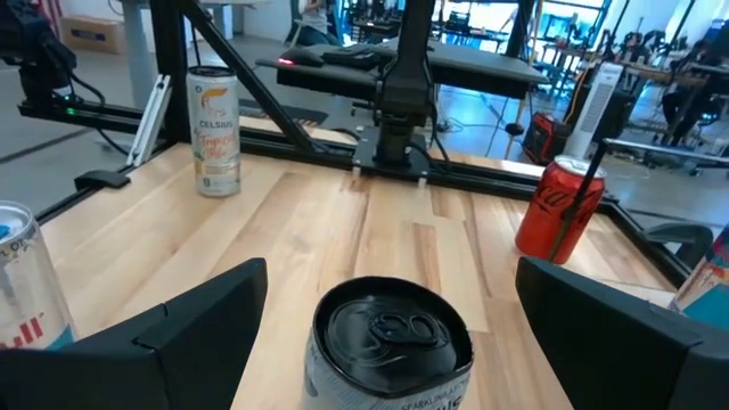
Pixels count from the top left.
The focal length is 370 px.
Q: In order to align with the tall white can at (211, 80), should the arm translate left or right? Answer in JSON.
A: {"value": "left"}
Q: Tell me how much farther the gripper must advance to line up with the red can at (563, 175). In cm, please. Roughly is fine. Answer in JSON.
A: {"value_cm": 29}
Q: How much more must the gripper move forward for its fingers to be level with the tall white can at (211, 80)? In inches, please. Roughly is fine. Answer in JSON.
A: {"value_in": 13}
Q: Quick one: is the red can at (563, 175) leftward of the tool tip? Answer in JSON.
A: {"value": false}
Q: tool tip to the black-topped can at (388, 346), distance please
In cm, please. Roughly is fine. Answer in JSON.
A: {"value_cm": 3}
